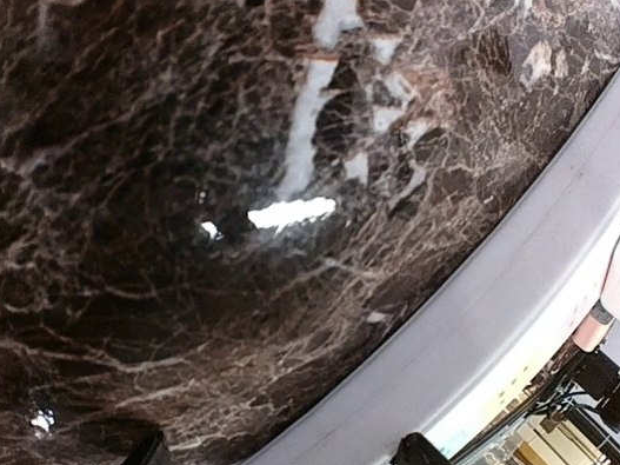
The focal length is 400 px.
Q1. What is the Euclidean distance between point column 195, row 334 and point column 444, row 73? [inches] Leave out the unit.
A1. 2.9

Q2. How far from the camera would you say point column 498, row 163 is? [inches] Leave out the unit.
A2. 4.0

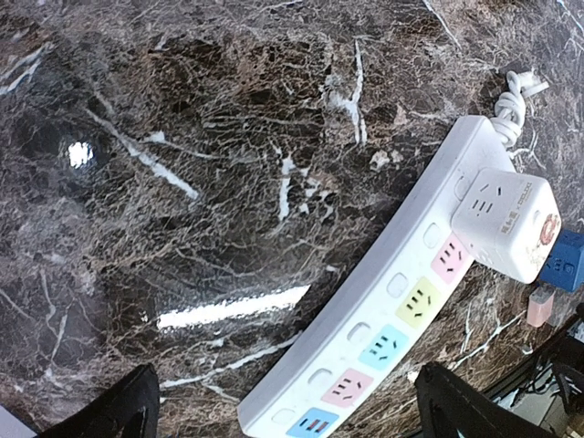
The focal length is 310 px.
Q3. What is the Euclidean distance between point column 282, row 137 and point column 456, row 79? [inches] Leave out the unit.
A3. 6.3

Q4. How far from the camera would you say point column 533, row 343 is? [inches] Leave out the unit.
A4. 14.7

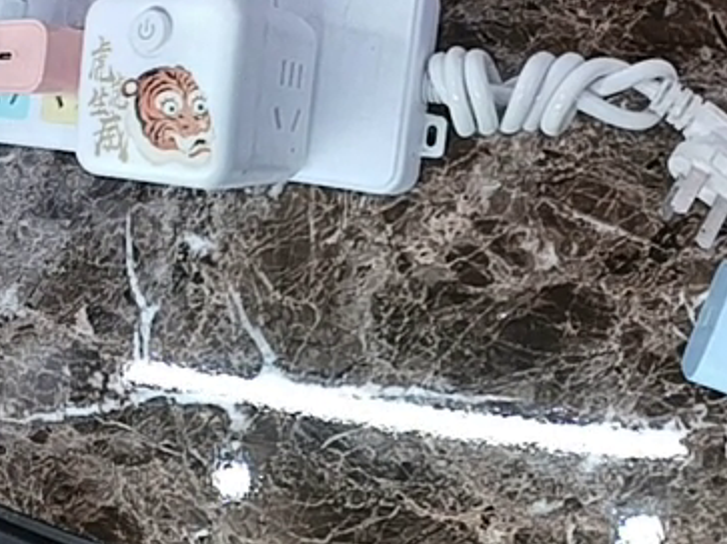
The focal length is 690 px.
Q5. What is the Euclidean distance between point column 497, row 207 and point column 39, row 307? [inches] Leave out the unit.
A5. 9.1

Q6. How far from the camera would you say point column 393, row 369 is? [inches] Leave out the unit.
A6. 10.6

